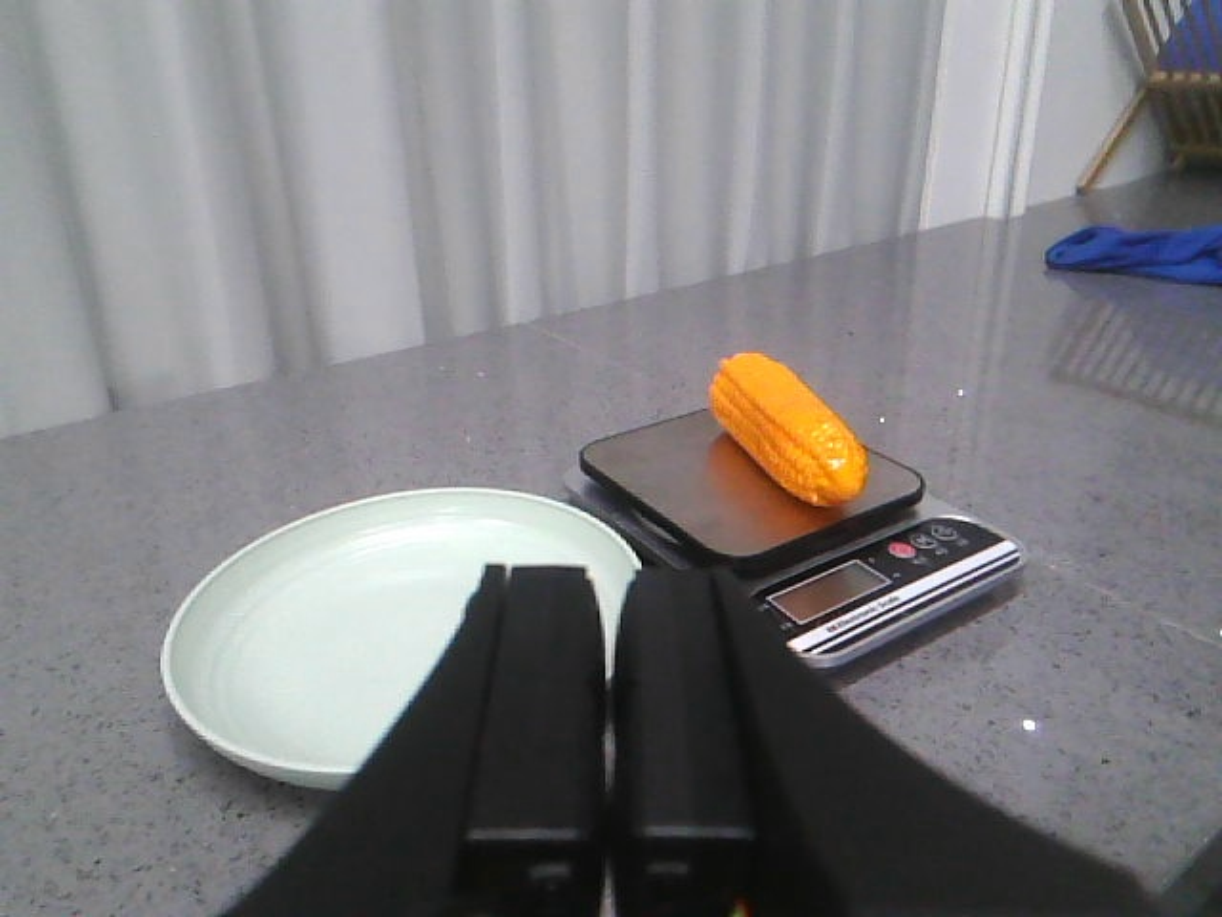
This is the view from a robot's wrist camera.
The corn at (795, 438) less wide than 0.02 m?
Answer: No
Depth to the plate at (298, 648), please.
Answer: 0.412 m
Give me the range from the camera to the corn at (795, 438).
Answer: 0.457 m
